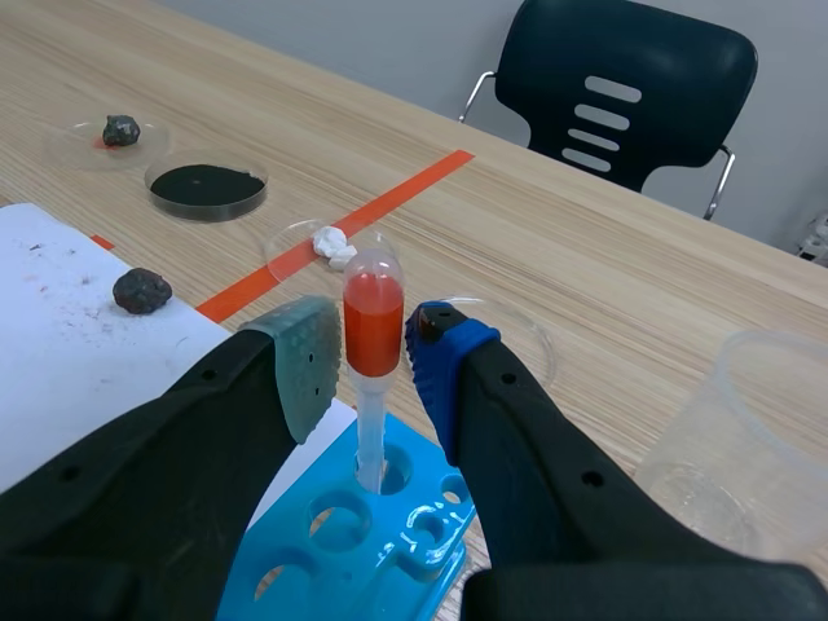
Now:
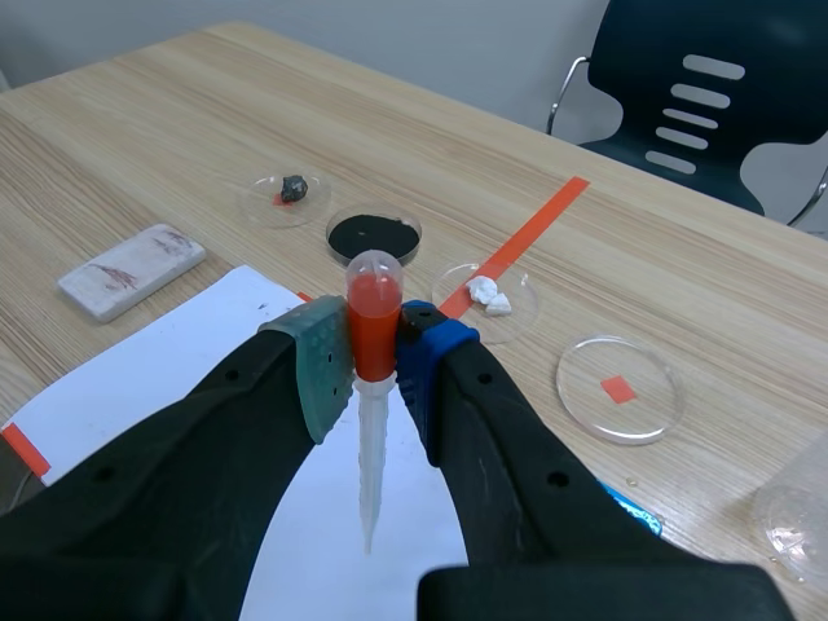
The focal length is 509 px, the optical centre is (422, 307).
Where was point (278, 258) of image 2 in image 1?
[80, 199]
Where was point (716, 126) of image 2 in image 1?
[617, 147]
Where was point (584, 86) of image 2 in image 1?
[492, 101]
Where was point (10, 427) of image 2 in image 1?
out of view
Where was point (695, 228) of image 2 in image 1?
[582, 203]
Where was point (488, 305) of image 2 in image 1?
[332, 258]
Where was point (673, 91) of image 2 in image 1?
[576, 111]
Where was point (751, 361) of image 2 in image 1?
[635, 330]
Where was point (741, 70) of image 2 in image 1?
[638, 94]
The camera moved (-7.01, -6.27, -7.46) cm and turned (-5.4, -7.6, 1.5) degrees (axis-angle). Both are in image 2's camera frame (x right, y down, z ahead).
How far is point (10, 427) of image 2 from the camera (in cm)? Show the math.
Same point in image 1: out of view, so can't triangulate
Estimated depth ≈ 33.8 cm
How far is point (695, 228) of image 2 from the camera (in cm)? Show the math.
Same point in image 1: (582, 203)
Lens distortion: small
With the camera's turn undone = (582, 203) rotated by (5.4, 7.6, -1.5) degrees = (661, 139)
Parallax in y = 139 − 228 = -89 px
Pixels from centre = 139 − 307 = -168 px
Depth = (focal length × move down − pixels from centre × move ahead) ÷ parallax = (509 × (-6.27) − (-168) × (-7.46)) ÷ (-89) = (-3191.43 − 1253.28) ÷ (-89) = -4444.71 ÷ (-89) = 49.9 cm
